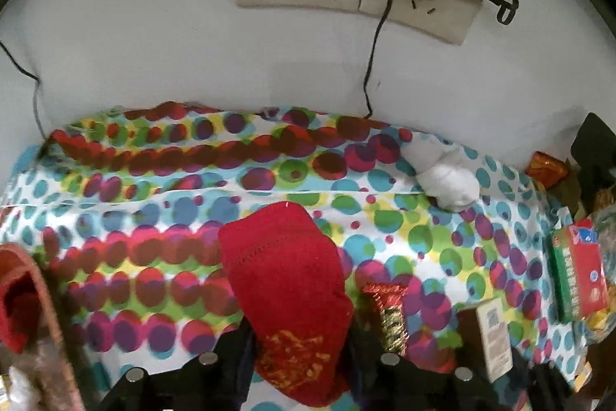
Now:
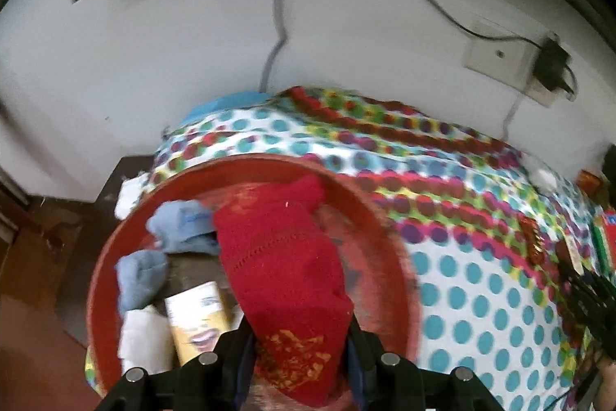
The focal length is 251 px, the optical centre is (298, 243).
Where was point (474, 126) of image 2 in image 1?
[303, 102]
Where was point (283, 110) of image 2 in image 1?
[51, 162]
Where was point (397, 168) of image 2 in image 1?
[122, 227]
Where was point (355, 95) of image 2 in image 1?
[117, 113]
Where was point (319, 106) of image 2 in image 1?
[84, 142]
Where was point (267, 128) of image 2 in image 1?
[29, 197]
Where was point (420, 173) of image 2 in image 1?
[158, 225]
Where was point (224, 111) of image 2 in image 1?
[15, 178]
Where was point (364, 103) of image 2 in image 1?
[126, 121]
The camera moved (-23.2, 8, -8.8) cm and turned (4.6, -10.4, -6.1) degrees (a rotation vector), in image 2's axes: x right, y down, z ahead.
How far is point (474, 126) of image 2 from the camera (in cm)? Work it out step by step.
Same point in image 1: (303, 102)
Lens distortion: too large to triangulate
Depth ~ 30.2 cm
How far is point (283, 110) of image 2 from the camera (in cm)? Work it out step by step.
Same point in image 1: (51, 162)
Lens distortion: too large to triangulate
Depth ~ 32.5 cm
